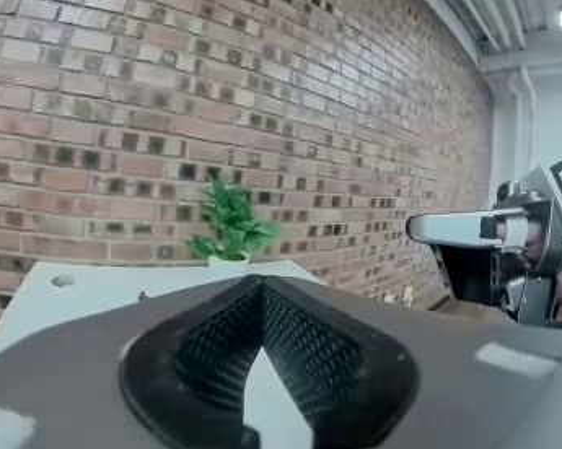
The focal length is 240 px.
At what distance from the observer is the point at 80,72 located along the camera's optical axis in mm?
407

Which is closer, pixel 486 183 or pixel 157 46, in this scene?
pixel 157 46

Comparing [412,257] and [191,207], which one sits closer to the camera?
[191,207]

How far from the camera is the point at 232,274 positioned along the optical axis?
62.5 cm

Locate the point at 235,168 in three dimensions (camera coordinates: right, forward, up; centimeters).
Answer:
(-13.8, 72.2, 16.9)

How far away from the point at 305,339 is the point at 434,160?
5.753 ft

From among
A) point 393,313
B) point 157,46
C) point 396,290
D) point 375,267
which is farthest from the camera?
point 396,290

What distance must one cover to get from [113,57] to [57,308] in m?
0.600

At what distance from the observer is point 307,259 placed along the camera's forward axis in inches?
39.28

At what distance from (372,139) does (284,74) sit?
535 millimetres

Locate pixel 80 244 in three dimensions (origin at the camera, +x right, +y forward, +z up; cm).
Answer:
(-51.9, 54.1, -8.0)

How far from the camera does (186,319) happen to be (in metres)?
0.074

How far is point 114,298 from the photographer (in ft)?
1.612

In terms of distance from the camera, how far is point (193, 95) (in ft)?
1.913

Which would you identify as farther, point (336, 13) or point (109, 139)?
point (336, 13)

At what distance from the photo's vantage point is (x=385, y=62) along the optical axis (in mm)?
990

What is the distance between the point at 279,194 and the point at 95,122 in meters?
0.600

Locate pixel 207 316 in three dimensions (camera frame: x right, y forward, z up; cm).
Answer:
(-2.3, 7.7, -3.0)

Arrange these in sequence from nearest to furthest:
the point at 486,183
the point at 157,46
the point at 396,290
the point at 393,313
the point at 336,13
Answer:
the point at 393,313 → the point at 157,46 → the point at 336,13 → the point at 396,290 → the point at 486,183

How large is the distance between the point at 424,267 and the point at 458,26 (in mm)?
2062

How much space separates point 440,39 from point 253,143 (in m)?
1.730

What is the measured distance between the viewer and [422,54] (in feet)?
3.867

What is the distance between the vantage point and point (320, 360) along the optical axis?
8.0 cm
